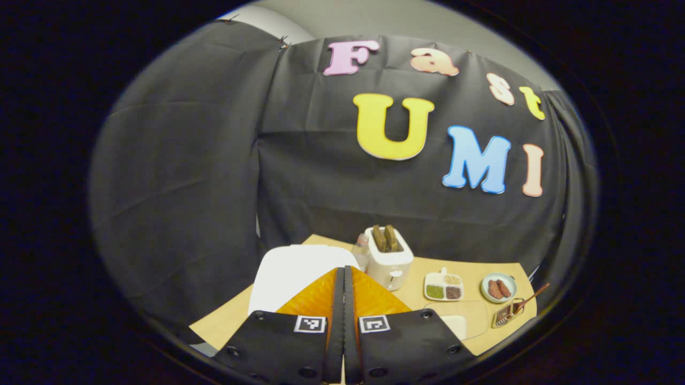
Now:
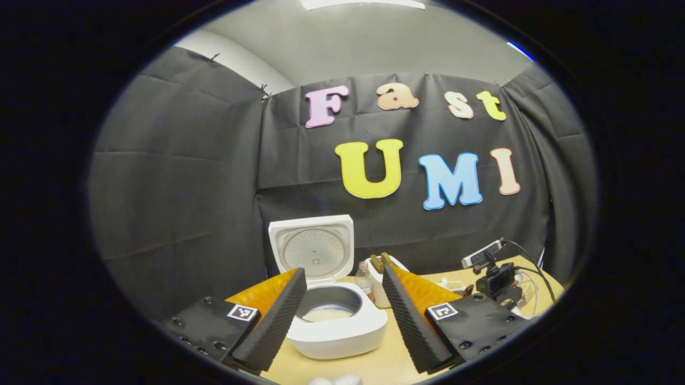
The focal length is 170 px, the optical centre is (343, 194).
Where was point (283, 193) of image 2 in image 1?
[288, 141]
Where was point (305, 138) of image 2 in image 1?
[321, 84]
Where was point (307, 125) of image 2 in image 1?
[325, 72]
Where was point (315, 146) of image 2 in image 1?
[331, 93]
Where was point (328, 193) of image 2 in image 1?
[338, 145]
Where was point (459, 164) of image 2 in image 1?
[491, 146]
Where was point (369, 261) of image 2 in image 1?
[370, 232]
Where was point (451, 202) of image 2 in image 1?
[473, 184]
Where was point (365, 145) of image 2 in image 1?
[390, 99]
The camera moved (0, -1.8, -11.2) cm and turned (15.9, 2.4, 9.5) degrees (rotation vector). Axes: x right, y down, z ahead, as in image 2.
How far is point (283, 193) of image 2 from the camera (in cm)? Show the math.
Same point in image 1: (288, 141)
Lens distortion: too large to triangulate
Estimated depth ≈ 96.2 cm
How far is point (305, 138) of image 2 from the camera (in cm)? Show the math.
Same point in image 1: (321, 84)
Lens distortion: too large to triangulate
Estimated depth ≈ 97.0 cm
